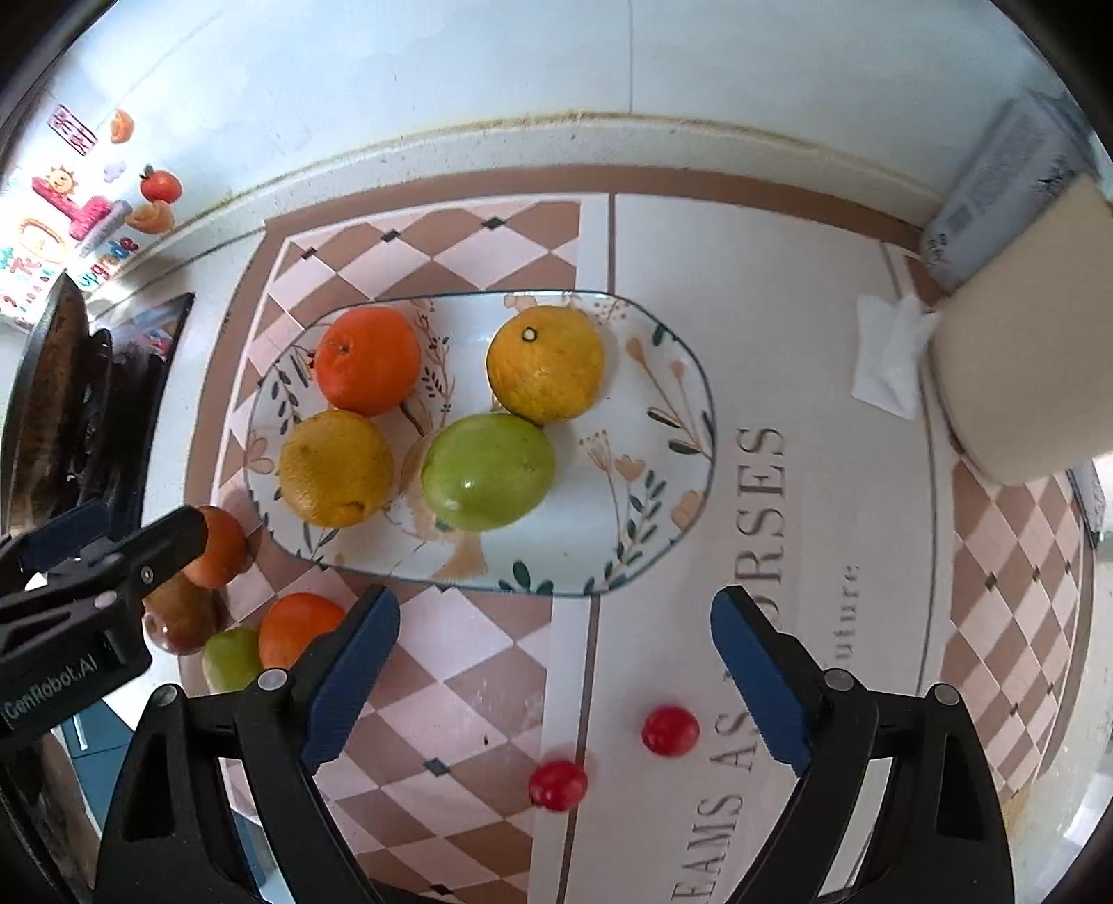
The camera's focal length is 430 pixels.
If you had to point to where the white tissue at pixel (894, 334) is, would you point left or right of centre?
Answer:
right
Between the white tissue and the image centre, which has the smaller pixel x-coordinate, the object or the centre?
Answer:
the centre
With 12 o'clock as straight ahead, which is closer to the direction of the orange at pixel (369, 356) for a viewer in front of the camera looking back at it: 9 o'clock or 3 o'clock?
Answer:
3 o'clock
